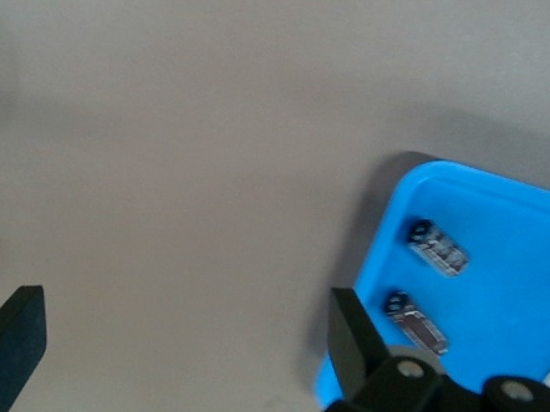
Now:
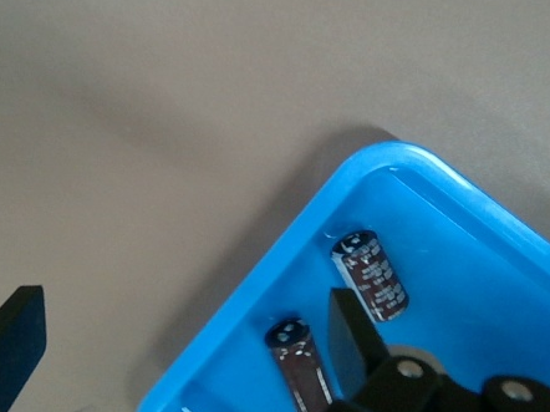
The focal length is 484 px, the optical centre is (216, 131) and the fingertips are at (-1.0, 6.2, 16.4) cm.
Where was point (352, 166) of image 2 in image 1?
[404, 184]
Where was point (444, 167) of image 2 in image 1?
[468, 168]
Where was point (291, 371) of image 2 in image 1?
[408, 326]
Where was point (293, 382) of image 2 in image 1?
[413, 333]
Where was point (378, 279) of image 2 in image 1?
[444, 250]
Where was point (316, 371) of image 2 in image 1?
[424, 322]
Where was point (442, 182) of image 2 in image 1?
[469, 178]
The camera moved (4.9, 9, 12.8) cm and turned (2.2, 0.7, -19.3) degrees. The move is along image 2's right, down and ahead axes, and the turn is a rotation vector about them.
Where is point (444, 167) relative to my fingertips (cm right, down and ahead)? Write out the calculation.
In image 1: (468, 168)
Lens distortion: small
Without the rotation = (468, 168) rotated by (-2.2, -0.7, 19.3) degrees = (433, 267)
Disparity in y = 267 - 167 = 100 px
Pixels from centre = 267 - 131 = 136 px
Depth = (focal length · move down - pixels from centre · move ahead) / disparity = (484 · 9 - 136 · 12.8) / 100 = (4356 - 1740.8) / 100 = 2615.2 / 100 = 26.2 cm
Right of the camera = (x - centre x) · depth / focal length = (444 - 216) · 26.2 / 484 = 12.3 cm
Down from the camera = (y - centre y) · depth / focal length = (167 - 131) · 26.2 / 484 = 1.9 cm
From the fingertips = (right, down, depth) - fingertips = (12.3, 1.9, 26.2) - (-1.0, 6.2, 16.4) = (13.3, -4.3, 9.8) cm
Between the fingers? no
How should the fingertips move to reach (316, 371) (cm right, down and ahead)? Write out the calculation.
In image 1: (424, 322)
Lens distortion: small
Without the rotation = (424, 322) rotated by (-2.2, -0.7, 19.3) degrees = (342, 401)
Disparity in y = 401 - 371 = 30 px
Pixels from centre = 401 - 131 = 270 px
Depth = (focal length · move down - pixels from centre · move ahead) / disparity = (484 · 9 - 270 · 12.8) / 30 = (4356 - 3456) / 30 = 900 / 30 = 30.0 cm
Right of the camera = (x - centre x) · depth / focal length = (316 - 216) · 30.0 / 484 = 6.2 cm
Down from the camera = (y - centre y) · depth / focal length = (371 - 131) · 30.0 / 484 = 14.9 cm
From the fingertips = (right, down, depth) - fingertips = (6.2, 14.9, 30.0) - (-1.0, 6.2, 16.4) = (7.2, 8.7, 13.6) cm
Between the fingers? no
